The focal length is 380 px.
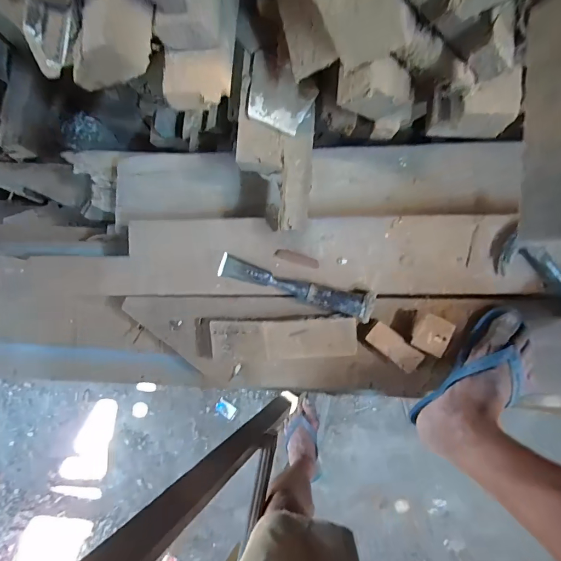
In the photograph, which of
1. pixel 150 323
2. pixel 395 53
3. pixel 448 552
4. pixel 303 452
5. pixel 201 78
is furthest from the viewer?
pixel 448 552

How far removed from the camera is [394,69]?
414 millimetres

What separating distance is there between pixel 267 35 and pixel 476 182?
39.3 centimetres

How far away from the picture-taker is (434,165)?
0.65 metres

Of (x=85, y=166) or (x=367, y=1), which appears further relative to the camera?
(x=85, y=166)

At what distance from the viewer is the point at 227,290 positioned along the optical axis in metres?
0.61

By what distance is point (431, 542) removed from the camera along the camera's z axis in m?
1.94

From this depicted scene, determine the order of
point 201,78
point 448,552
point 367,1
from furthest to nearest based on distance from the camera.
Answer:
point 448,552 > point 201,78 > point 367,1

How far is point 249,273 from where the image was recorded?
59.1cm

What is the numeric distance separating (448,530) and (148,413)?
1.66m

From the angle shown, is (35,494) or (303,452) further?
(35,494)

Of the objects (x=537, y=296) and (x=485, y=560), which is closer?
(x=537, y=296)

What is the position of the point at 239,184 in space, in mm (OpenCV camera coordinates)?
(-73, -173, 678)

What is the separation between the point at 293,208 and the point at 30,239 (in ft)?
3.76

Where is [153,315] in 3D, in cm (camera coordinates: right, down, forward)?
(-21.1, 5.8, 62.6)

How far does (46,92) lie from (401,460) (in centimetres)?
208.3

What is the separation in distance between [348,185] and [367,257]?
184mm

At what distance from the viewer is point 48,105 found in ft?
2.77

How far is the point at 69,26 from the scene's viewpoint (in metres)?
0.42

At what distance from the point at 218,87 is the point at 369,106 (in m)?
0.19

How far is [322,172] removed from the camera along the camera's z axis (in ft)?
2.30

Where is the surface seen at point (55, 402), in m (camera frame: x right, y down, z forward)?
(-1.223, 0.664, 2.048)

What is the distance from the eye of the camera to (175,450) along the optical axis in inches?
78.06
